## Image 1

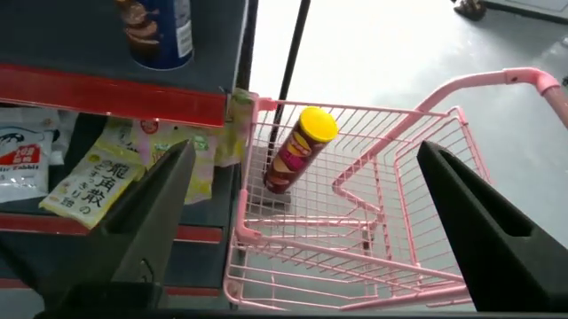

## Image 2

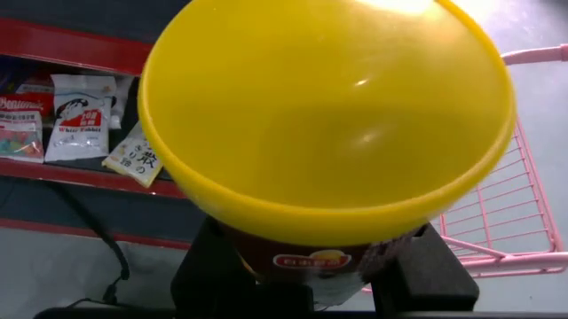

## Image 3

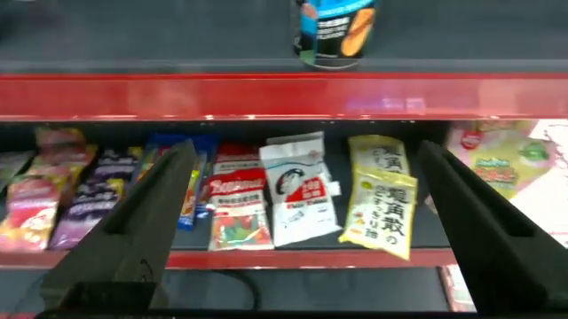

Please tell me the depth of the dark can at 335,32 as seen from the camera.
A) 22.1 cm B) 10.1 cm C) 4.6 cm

A

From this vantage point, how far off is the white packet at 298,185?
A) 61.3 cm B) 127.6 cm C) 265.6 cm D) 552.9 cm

A

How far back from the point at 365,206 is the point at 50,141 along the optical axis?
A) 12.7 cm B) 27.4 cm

A

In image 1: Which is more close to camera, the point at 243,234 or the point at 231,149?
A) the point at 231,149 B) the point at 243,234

B

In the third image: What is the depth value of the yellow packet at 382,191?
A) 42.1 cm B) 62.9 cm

B

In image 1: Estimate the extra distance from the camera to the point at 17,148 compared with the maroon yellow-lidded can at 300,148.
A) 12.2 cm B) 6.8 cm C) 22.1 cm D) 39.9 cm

A

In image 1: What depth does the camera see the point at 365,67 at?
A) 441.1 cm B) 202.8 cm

B

